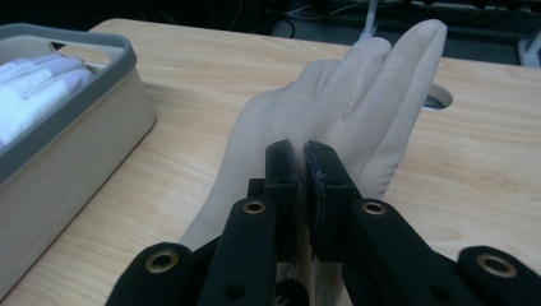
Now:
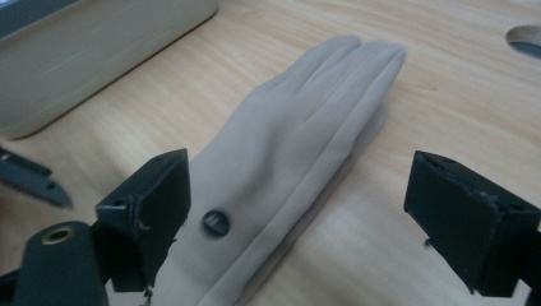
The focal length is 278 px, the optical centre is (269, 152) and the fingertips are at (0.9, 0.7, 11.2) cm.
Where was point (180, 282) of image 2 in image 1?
out of view
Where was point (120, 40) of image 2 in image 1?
[68, 184]
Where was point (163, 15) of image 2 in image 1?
[108, 143]
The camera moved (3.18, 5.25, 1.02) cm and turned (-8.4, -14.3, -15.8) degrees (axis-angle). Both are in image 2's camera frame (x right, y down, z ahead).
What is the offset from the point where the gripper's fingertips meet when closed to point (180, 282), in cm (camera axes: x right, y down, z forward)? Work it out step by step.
Same point in image 1: out of view, so can't triangulate
Estimated depth: about 13.8 cm
Right of the camera = (x - centre x) * depth / focal length = (180 - 269) * 13.8 / 278 = -4.4 cm
Down from the camera = (y - centre y) * depth / focal length = (282 - 152) * 13.8 / 278 = 6.5 cm
From the fingertips = (right, down, depth) - fingertips = (-4.4, 6.5, 13.8) - (0.9, 0.7, 11.2) = (-5.3, 5.8, 2.6) cm
Between the fingers? no
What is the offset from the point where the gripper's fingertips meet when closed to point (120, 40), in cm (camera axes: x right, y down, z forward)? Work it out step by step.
Same point in image 1: (68, 184)
Lens distortion: small
Without the rotation = (68, 184) rotated by (8.4, 14.3, 15.8) degrees = (162, 102)
Disparity in y = 102 - 40 = 62 px
Pixels from centre = 102 - 152 = -50 px
Depth = (focal length * move down - pixels from centre * move ahead) / disparity = (278 * 5.25 - (-50) * 1.02) / 62 = (1459.5 - (-51)) / 62 = 1510.5 / 62 = 24.4 cm
Right of the camera: about -13.2 cm
Down from the camera: about -10.0 cm
From the fingertips = (right, down, depth) - fingertips = (-13.2, -10.0, 24.4) - (0.9, 0.7, 11.2) = (-14.1, -10.7, 13.2) cm
Between the fingers? no
